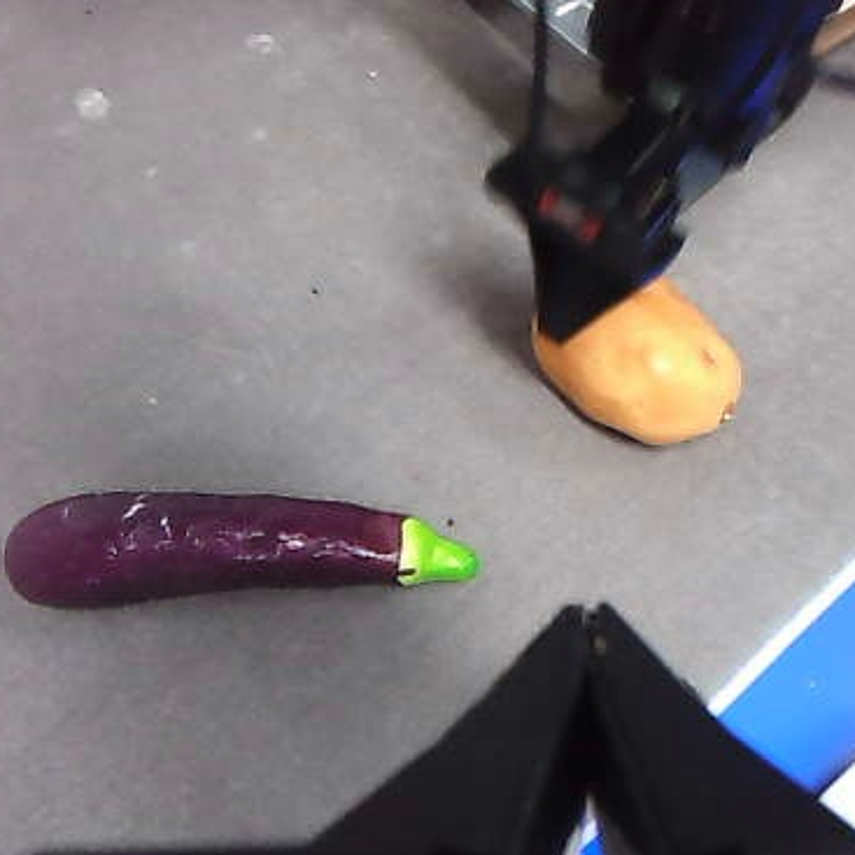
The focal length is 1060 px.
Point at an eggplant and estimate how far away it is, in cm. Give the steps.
Position in the image: (89, 550)
Edges: (4, 556), (432, 527)
Size in the image = sqrt((432 - 4)^2 + (556 - 527)^2) = 429 px
Actual size ≈ 15.3 cm
Distance from the camera = focal length * actual size / size in the image = 1060 * 15.3 / 429 = 37.8 cm
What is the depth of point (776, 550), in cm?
42.3
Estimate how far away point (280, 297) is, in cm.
48.3
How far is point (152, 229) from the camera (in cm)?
50.2
